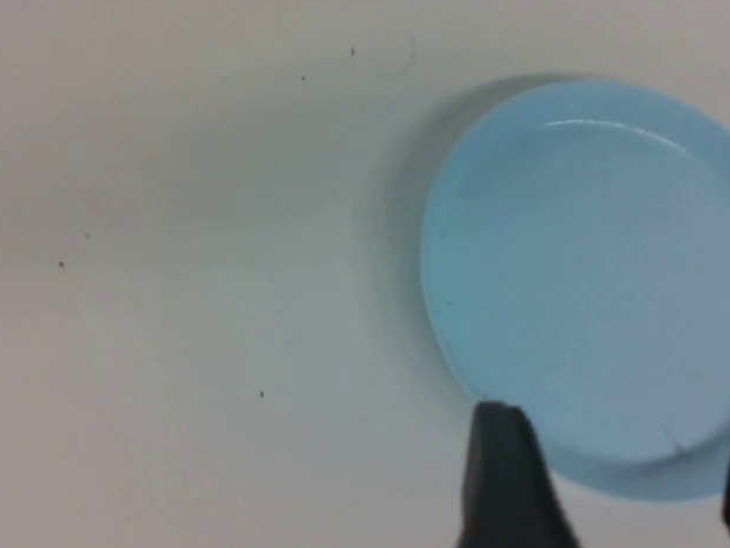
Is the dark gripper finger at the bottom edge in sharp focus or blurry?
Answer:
Blurry
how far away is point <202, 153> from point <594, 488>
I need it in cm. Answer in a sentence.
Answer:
The real-world distance between point <594, 488> and point <202, 153> is approximately 21.2cm.
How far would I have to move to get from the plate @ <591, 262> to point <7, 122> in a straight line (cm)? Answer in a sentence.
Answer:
The distance separating the plate @ <591, 262> and point <7, 122> is roughly 25.7cm.
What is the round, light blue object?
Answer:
It is a plate.
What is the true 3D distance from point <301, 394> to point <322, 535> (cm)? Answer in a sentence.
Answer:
The direct distance between point <301, 394> and point <322, 535> works out to 5.2cm.
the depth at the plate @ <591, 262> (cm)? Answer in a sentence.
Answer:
From where the picture was taken, the plate @ <591, 262> is about 31.5cm away.
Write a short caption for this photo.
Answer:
A gripper's view of a light blue plate on a pale, speckled surface.
